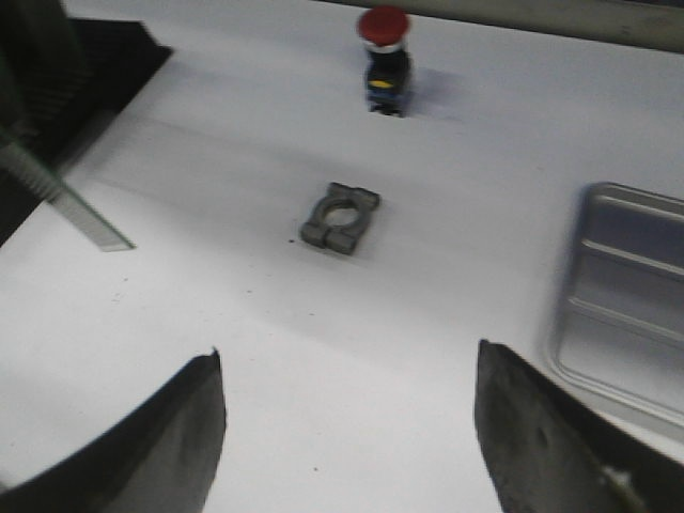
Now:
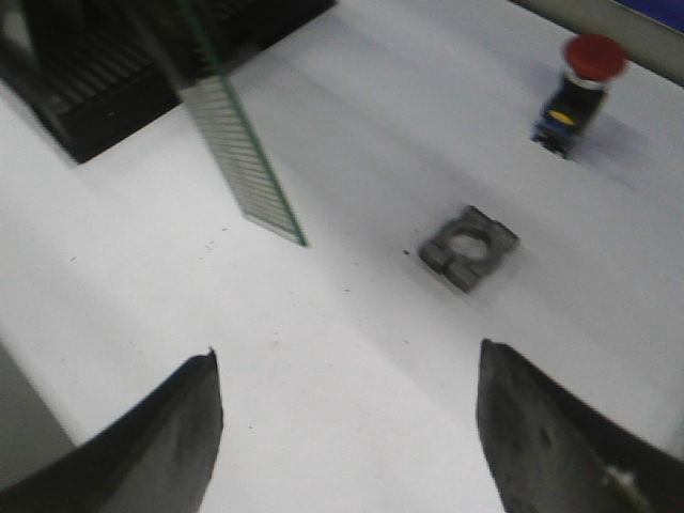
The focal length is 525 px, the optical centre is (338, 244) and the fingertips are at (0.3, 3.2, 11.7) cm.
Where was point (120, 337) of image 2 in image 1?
[59, 406]
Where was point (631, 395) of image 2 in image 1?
[513, 290]
